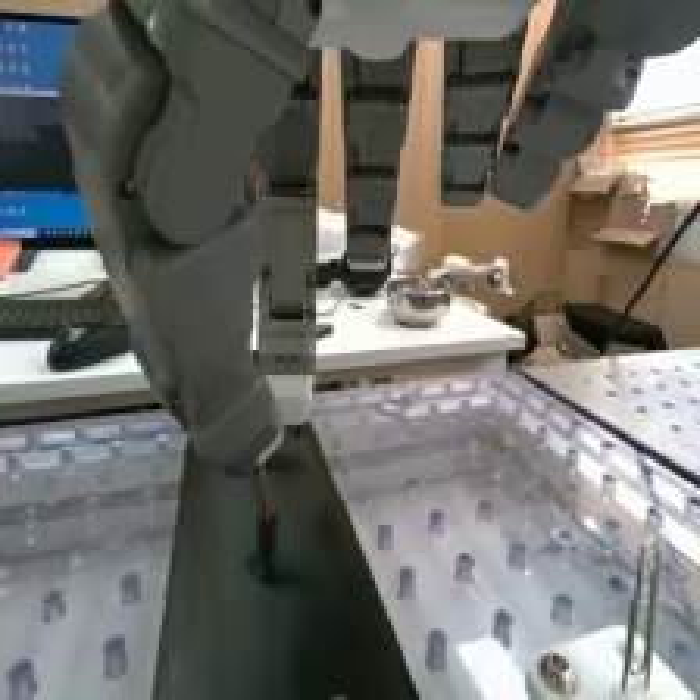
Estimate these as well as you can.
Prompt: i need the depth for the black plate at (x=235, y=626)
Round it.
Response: 13 cm

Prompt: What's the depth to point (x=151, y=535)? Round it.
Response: 18 cm

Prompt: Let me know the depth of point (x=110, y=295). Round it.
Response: 83 cm

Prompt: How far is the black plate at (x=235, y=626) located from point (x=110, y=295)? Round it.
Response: 84 cm

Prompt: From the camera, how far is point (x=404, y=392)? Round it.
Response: 32 cm

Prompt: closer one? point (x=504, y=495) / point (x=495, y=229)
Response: point (x=504, y=495)

